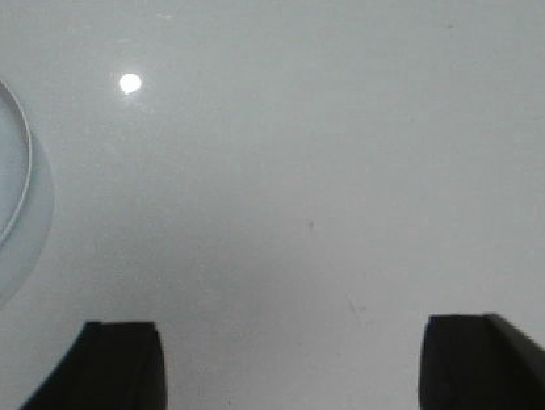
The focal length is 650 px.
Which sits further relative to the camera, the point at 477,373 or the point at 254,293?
the point at 254,293

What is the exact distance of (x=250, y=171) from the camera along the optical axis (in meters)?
0.44

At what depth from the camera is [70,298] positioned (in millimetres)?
407

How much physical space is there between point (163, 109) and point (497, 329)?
376 millimetres

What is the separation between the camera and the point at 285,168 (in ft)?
1.44

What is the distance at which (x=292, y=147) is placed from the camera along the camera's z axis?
17.47 inches

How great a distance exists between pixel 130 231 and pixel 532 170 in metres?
0.27

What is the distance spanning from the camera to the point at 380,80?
46.3cm

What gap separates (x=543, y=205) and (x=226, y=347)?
22.8 cm

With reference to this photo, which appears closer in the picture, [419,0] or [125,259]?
[125,259]

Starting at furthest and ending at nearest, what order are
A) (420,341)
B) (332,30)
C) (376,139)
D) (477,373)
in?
(332,30) > (376,139) > (420,341) > (477,373)

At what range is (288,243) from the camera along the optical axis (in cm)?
42.0

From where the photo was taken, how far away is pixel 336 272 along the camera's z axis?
414 mm

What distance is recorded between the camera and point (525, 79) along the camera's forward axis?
46.5 centimetres

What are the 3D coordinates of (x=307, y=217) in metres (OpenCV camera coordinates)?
(0.023, 0.008, 0.427)

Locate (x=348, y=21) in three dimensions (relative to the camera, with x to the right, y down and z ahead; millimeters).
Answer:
(57, -137, 480)

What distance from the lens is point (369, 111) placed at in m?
0.46

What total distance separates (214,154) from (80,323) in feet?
0.46

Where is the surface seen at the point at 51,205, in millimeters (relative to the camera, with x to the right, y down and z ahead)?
(-145, 0, 428)

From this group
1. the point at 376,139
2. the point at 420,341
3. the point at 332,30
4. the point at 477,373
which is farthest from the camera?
the point at 332,30

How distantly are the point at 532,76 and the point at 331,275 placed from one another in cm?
21.0

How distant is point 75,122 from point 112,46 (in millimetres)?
65
